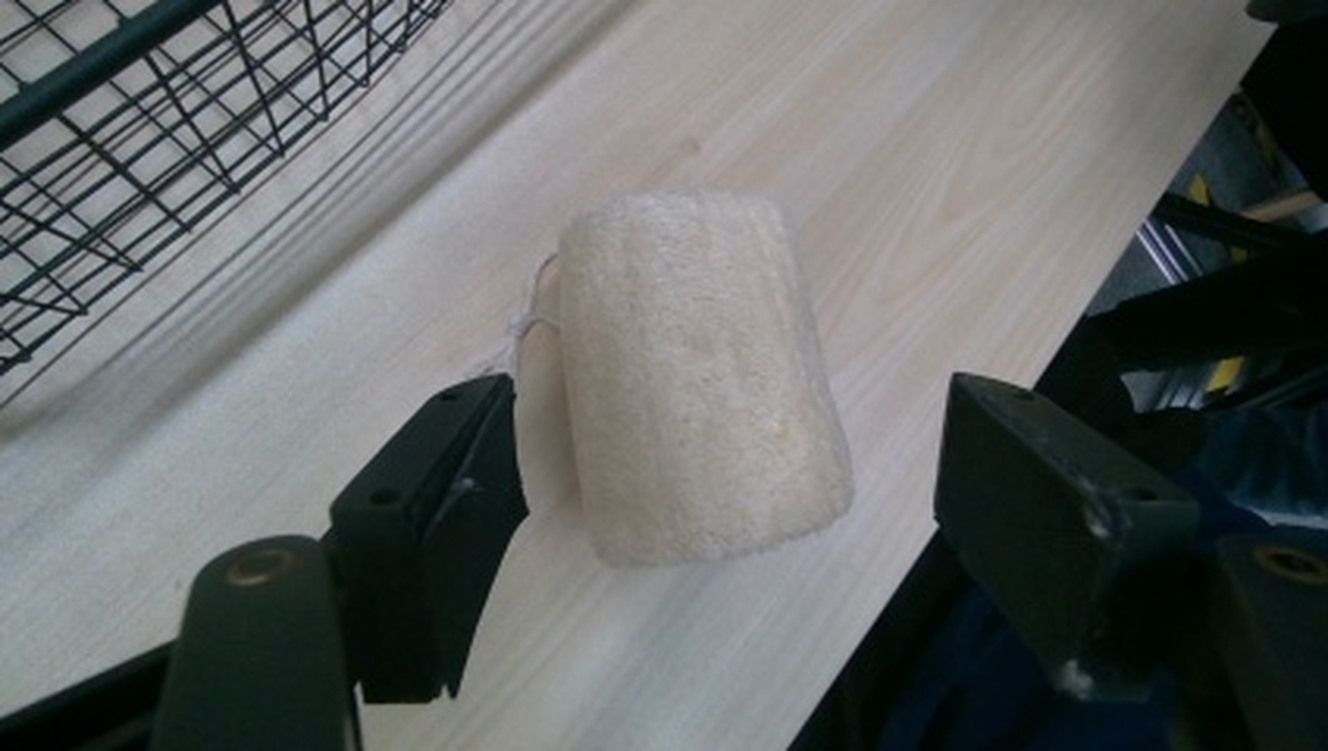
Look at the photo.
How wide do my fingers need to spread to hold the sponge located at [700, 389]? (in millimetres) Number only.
56
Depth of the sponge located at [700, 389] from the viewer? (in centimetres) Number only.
13.8
